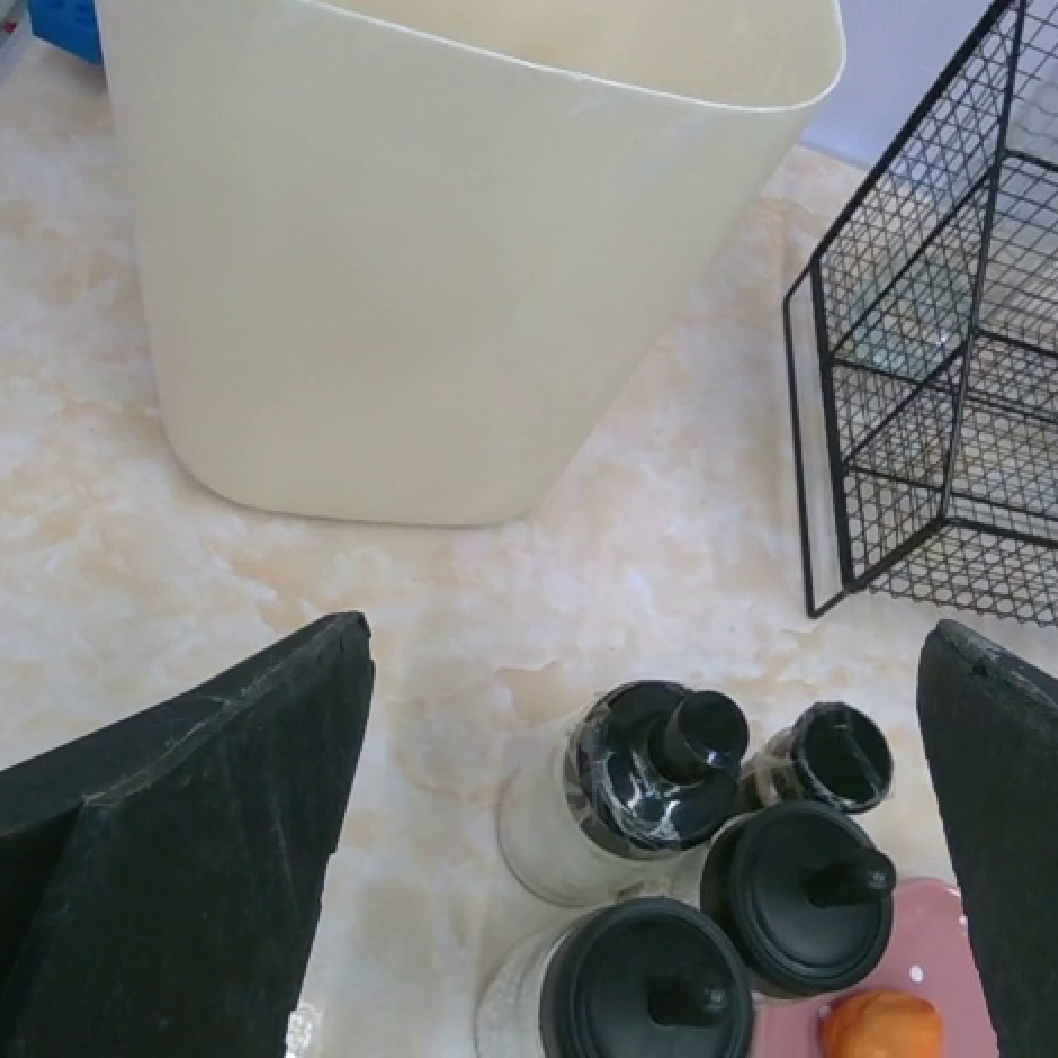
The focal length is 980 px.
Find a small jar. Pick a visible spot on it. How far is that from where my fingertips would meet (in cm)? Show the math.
Where the fingertips would meet: at (635, 644), depth ≈ 14.9 cm
Small jar: at (622, 798), depth ≈ 31.2 cm
Forward = object depth - fingertip depth = 31.2 - 14.9 = 16.3 cm
Right of the fingertips ≈ -0.4 cm
Down from the fingertips ≈ 7.1 cm
Distance = sqrt(forward^2 + right^2 + down^2) = sqrt(16.3^2 + (-0.4)^2 + 7.1^2) = 17.8 cm
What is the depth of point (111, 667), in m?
0.379
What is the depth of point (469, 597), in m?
0.447
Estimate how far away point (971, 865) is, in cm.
12.3
